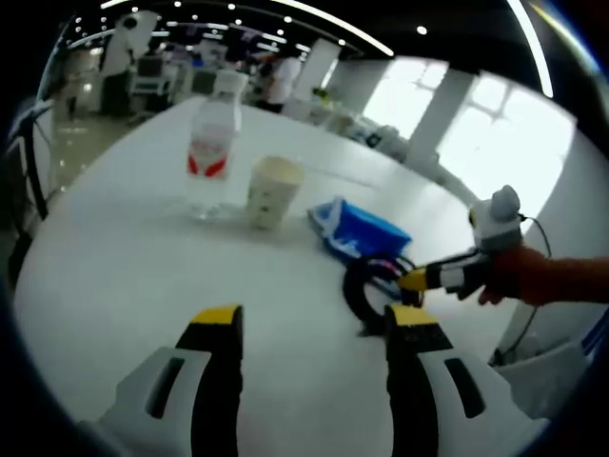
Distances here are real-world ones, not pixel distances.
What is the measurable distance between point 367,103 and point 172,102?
12.902 feet

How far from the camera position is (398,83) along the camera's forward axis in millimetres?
3127

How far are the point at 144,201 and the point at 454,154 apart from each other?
307.3 cm

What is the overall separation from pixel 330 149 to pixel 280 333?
706 mm

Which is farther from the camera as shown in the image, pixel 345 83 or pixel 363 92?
pixel 345 83

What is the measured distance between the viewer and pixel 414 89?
2.788 metres

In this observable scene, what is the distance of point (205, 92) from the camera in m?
1.529

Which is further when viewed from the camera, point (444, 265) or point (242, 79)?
point (444, 265)

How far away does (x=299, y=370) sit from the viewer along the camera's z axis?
14.1 cm

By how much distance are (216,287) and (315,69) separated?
18.552 feet

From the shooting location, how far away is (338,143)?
2.938ft

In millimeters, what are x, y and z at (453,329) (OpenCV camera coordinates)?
(239, 179, 246)

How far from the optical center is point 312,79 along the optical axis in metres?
4.233

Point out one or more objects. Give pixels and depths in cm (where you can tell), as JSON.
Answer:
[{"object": "cable", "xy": [360, 290]}, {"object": "tissue pack", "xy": [357, 228], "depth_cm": 28.8}, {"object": "paper cup", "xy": [270, 189], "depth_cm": 21.9}, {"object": "water bottle", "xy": [213, 142]}]

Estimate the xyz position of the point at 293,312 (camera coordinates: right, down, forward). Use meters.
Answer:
(-0.019, 0.088, 0.186)

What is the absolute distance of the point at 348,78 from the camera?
449.0cm

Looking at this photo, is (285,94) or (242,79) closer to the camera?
(242,79)

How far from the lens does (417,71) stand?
267.5cm
